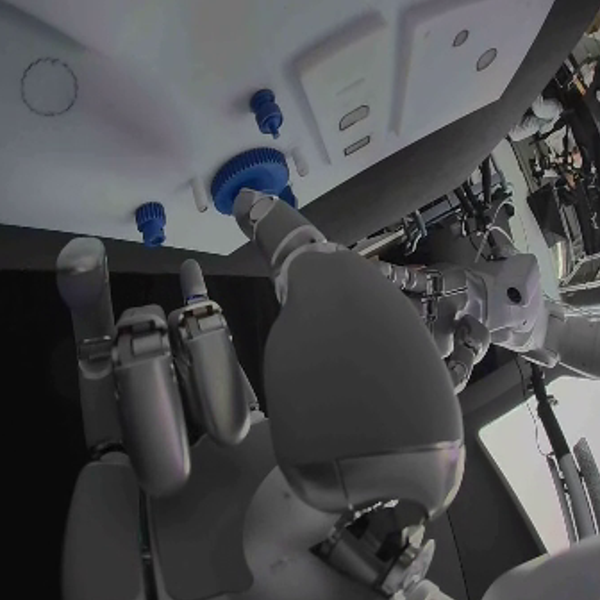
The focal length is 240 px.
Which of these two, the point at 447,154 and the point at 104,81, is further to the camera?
the point at 447,154

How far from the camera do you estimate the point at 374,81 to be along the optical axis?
0.121 m

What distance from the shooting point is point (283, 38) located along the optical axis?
81mm

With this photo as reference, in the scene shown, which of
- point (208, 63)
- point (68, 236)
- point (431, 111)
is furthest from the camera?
point (431, 111)

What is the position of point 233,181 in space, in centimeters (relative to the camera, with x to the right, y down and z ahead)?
(-4.5, -6.5, 15.2)

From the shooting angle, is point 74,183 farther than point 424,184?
No

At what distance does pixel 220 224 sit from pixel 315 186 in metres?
0.102

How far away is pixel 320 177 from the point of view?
0.227 meters

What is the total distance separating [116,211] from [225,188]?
78mm

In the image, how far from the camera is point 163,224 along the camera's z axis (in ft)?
0.485

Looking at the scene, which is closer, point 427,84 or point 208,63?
point 208,63

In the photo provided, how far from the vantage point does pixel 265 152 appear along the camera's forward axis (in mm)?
150

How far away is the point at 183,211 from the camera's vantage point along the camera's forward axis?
17.1 centimetres

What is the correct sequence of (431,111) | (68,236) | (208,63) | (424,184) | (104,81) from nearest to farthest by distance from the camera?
(104,81), (208,63), (68,236), (431,111), (424,184)

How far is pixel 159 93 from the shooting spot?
77mm

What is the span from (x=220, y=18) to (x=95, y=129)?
0.068 m

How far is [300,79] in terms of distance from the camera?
10.2 centimetres

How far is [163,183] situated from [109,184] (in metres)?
0.035

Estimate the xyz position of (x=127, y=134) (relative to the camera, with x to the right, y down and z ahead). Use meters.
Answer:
(-0.082, -0.064, 0.085)

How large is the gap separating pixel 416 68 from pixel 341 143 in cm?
7.3

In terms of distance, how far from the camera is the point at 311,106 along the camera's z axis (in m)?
0.122

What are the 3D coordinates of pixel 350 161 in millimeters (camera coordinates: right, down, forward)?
(50, -104, 212)

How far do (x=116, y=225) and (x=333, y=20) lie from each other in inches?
6.79
